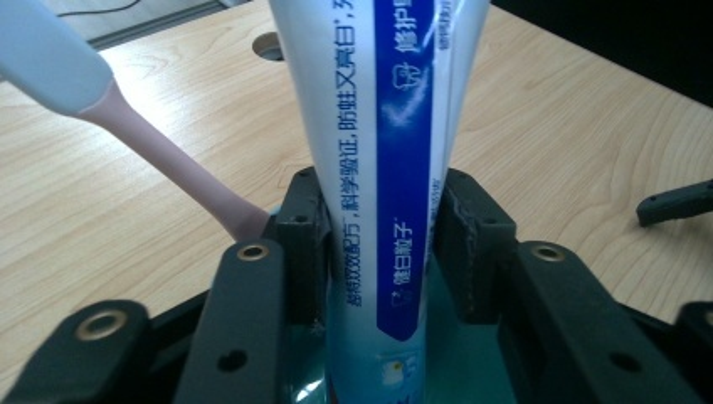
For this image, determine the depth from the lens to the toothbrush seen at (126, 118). 6.8 cm
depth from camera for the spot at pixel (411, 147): 7.9 cm
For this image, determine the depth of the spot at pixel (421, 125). 7.8 cm
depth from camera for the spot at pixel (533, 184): 26.0 cm
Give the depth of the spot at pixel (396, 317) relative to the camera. 9.3 cm
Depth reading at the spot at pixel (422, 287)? 9.2 cm
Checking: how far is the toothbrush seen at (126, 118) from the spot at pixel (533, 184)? 25.7 cm
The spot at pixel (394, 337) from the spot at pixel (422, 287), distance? 1.5 cm
